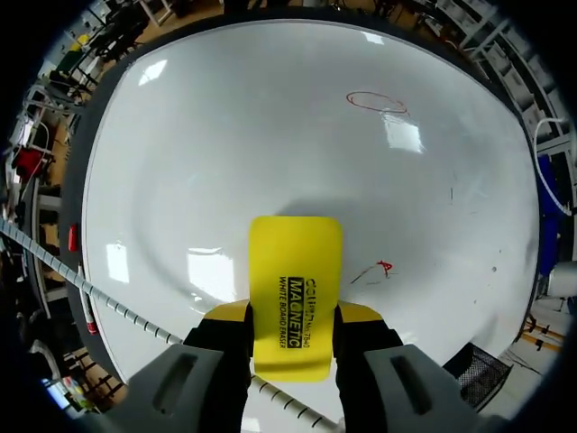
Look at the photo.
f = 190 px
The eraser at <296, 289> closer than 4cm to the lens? no
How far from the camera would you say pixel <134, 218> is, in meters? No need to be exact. 0.14m
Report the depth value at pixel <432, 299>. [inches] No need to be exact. 5in
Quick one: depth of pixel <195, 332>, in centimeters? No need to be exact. 6cm
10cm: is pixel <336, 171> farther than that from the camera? yes
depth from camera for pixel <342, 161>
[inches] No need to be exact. 6in
